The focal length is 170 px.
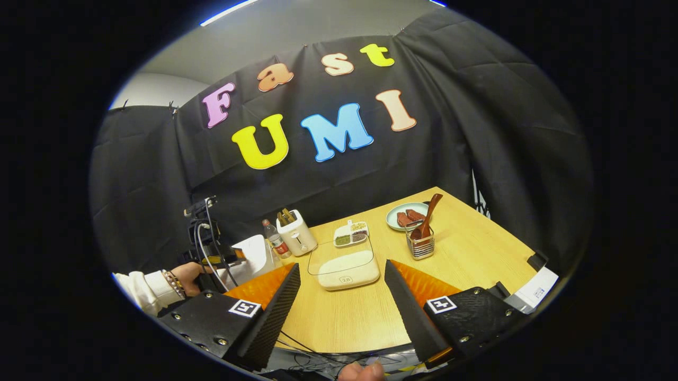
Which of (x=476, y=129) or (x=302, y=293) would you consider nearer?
(x=302, y=293)

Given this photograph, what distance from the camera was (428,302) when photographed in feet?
0.213

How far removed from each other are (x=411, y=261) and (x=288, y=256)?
1.737 ft

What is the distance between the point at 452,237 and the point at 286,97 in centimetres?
106.0

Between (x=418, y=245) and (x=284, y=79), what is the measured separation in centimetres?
110.5

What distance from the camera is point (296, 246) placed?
0.671 metres

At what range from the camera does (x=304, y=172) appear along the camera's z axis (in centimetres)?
87.7

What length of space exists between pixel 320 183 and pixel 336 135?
0.303 m

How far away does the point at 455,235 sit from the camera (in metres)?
0.477

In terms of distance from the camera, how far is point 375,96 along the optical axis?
785 mm

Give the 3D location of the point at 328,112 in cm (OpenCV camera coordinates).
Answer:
(-6.7, -48.6, 79.7)

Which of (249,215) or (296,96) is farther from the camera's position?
(249,215)

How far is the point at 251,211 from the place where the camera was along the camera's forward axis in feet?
2.972

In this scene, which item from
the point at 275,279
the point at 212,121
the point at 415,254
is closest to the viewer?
the point at 275,279

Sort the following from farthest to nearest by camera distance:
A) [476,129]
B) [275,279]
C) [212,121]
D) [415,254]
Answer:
[212,121]
[476,129]
[415,254]
[275,279]

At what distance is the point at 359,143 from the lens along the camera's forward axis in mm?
858

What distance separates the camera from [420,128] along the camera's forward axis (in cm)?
83.3

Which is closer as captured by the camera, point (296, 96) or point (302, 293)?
point (302, 293)

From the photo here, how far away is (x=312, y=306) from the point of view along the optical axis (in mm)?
410

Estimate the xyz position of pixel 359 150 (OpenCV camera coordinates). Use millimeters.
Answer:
(97, -263, 868)

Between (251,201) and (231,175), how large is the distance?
8.13 inches

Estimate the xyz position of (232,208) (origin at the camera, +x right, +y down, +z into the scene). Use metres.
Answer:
(-0.656, 0.098, 0.878)

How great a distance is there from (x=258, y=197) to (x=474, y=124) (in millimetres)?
1292
